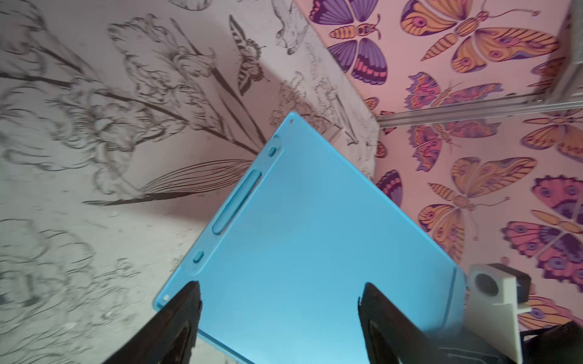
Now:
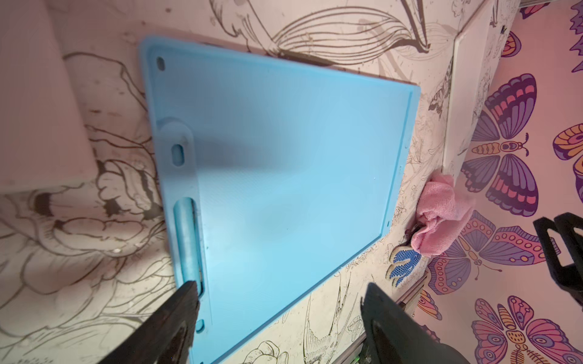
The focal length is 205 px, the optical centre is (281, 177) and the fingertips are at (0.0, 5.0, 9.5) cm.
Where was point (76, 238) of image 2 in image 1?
out of view
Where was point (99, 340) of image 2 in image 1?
out of view
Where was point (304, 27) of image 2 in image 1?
[165, 179]
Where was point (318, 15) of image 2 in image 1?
[177, 172]
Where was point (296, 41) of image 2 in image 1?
[159, 187]
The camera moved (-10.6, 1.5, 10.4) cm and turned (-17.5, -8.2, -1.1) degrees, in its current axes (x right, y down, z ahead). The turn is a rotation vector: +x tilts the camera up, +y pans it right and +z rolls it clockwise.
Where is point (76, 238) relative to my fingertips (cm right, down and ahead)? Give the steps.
In image 1: out of view, so can't triangulate
Depth ≈ 8.2 cm
Right of the camera ≈ -8.2 cm
Down from the camera ≈ 2.3 cm
Offset = (right, down, depth) - fingertips = (-8.2, 2.3, 8.2) - (0.0, 5.0, 9.5) = (-8.2, -2.7, -1.3) cm
Is that point where the fingertips would close? no
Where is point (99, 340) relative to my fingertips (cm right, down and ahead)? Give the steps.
In image 1: out of view, so can't triangulate
Depth ≈ 9.8 cm
Right of the camera ≈ -8.8 cm
Down from the camera ≈ 7.4 cm
Offset = (right, down, depth) - fingertips = (-8.8, 7.4, 9.8) - (0.0, 5.0, 9.5) = (-8.8, 2.4, 0.3) cm
Is that point where the fingertips would close? no
